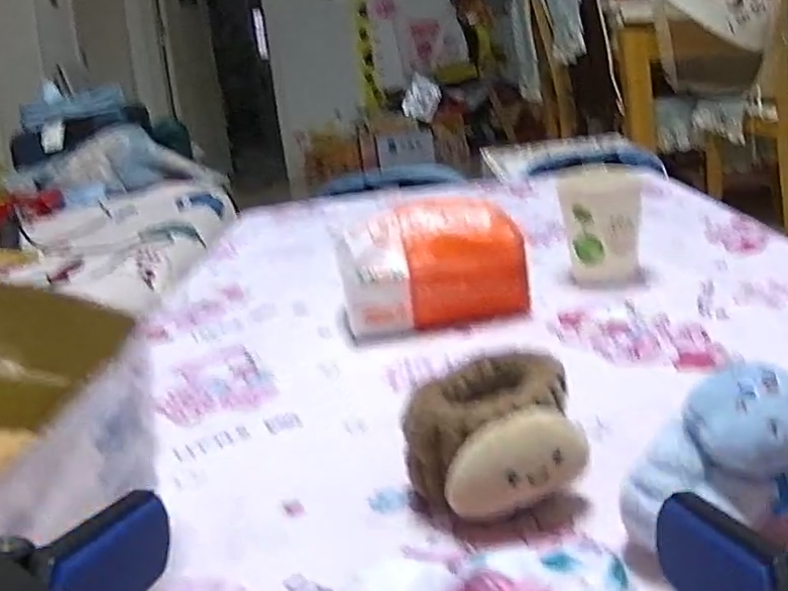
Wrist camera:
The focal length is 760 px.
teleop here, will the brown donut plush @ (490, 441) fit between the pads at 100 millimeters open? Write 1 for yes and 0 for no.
1

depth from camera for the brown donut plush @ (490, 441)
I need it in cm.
26.8

